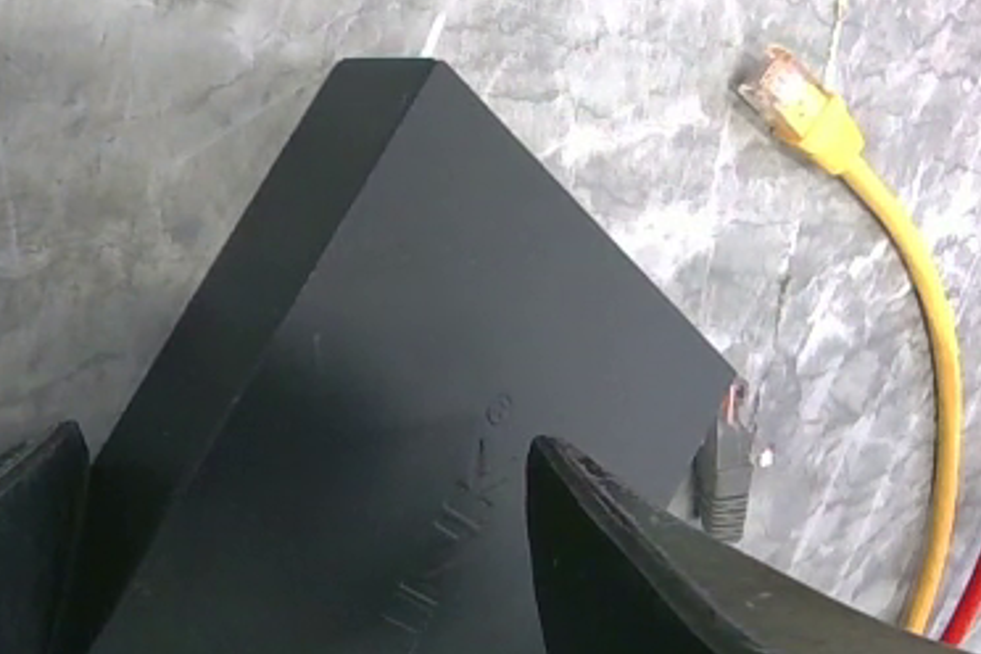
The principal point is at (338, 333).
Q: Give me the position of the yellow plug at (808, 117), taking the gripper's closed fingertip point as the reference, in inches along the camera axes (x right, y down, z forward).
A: 4.3, -2.6, 3.1
